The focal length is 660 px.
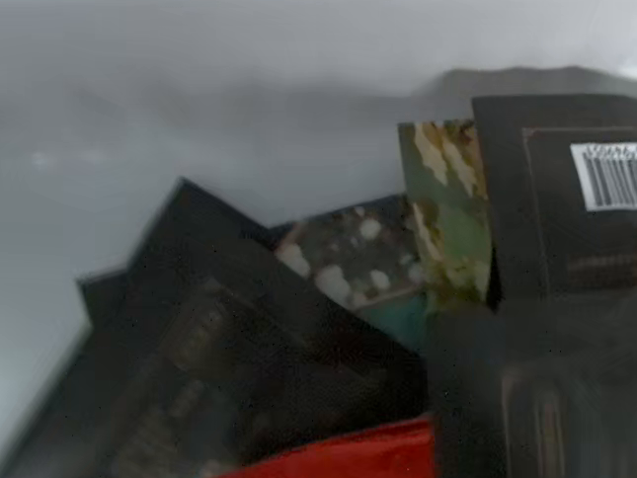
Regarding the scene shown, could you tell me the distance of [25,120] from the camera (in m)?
0.17

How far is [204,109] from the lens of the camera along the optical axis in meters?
0.17

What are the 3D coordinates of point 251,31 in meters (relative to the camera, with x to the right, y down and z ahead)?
(-0.011, -0.037, 0.136)

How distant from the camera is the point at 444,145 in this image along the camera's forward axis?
0.16m

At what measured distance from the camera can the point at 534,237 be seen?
0.13 m

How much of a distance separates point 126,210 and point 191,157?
18 millimetres

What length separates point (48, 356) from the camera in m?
0.18

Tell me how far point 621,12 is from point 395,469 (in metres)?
0.10

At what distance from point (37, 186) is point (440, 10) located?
0.323 ft

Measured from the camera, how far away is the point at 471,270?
15.4 centimetres

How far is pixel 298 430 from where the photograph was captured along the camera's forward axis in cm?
15.5

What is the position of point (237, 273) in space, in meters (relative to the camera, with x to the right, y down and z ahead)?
(-0.015, 0.007, 0.156)

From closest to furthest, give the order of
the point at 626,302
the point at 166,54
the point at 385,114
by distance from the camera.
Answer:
the point at 626,302 < the point at 166,54 < the point at 385,114

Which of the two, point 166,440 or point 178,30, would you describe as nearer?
point 178,30

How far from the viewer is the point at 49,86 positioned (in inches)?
6.08

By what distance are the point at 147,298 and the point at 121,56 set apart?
46 mm

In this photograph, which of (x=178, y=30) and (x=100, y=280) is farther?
(x=100, y=280)
